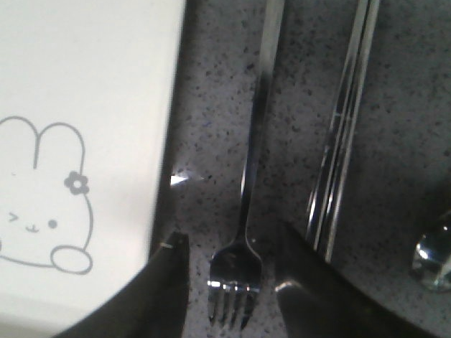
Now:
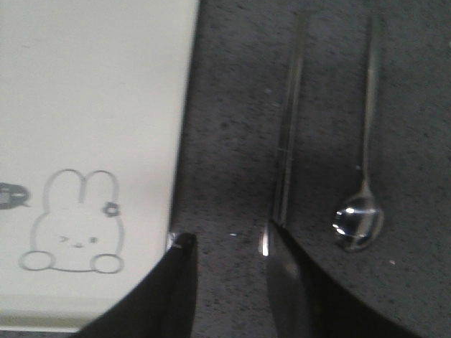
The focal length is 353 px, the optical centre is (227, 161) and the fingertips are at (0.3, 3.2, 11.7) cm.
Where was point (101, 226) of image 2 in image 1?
[63, 205]
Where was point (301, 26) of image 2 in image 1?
out of view
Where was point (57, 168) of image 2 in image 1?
[3, 114]
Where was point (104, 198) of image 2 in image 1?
[67, 165]
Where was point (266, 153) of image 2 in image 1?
[313, 119]
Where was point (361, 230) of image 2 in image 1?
out of view
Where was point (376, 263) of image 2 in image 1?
out of view
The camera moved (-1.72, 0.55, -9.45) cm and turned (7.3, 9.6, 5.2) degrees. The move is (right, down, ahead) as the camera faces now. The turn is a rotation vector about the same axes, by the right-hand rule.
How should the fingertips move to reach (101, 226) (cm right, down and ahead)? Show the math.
Match in image 1: (63, 205)
Lens distortion: small
Corrected for the turn = (63, 205) rotated by (-7.3, -9.6, -5.2) degrees = (-14, 278)
Shift in x = -14 − 101 = -115 px
Pixels from centre = -14 − 227 = -241 px
Depth = (focal length × move right − pixels from centre × move ahead) / shift = (353 × (-1.72) − (-241) × (-9.45)) / (-115) = (-607.16 − 2277.45) / (-115) = -2884.61 / (-115) = 25.1 cm
Right of the camera = (x − centre x) × depth / focal length = (101 − 227) × 25.1 / 353 = -9.0 cm
Down from the camera = (y − centre y) × depth / focal length = (226 − 161) × 25.1 / 353 = 4.6 cm
Offset = (right, down, depth) − fingertips = (-9.0, 4.6, 25.1) − (0.3, 3.2, 11.7) = (-9.3, 1.4, 13.4) cm
Would the fingertips close on that exact spot? no
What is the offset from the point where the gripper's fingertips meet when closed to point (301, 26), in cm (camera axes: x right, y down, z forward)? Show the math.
Match in image 1: out of view, so can't triangulate
Depth by eye ≈ 27.0 cm
Right of the camera = (x − centre x) × depth / focal length = (301 − 227) × 27.0 / 353 = 5.7 cm
Down from the camera = (y − centre y) × depth / focal length = (26 − 161) × 27.0 / 353 = -10.3 cm
Offset = (right, down, depth) − fingertips = (5.7, -10.3, 27.0) − (0.3, 3.2, 11.7) = (5.4, -13.5, 15.3) cm
Would the fingertips close on that exact spot? no
